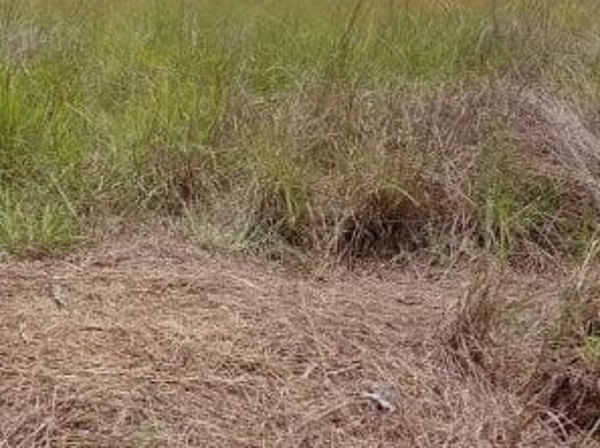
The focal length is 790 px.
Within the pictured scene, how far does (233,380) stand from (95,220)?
114 cm

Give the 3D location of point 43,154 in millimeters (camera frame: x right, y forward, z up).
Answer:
(-1000, 2979, 276)

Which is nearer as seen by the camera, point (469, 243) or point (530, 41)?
point (469, 243)

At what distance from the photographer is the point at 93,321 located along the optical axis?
2.11m

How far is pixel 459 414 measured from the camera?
6.46ft

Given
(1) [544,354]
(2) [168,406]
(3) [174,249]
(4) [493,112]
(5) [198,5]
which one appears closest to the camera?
(2) [168,406]

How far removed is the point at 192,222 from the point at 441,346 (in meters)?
1.08

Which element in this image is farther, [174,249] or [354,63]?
[354,63]

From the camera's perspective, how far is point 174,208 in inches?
121

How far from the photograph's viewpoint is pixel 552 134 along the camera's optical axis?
3399mm

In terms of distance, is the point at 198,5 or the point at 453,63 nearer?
the point at 453,63

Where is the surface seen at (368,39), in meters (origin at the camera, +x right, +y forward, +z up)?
(0.36, 4.59, 1.03)

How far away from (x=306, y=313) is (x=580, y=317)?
2.38ft

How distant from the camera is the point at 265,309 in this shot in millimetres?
2305

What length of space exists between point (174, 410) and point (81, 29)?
399cm

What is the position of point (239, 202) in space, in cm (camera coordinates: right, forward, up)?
(-23, 299, 8)

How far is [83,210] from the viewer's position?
9.44 feet

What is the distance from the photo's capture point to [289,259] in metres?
2.83

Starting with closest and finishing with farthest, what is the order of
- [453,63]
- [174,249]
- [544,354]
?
[544,354], [174,249], [453,63]

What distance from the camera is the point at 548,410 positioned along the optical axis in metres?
2.04

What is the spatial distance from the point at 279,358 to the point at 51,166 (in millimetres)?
1391

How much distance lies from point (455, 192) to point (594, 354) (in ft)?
3.61

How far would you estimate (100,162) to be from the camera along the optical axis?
3083 millimetres
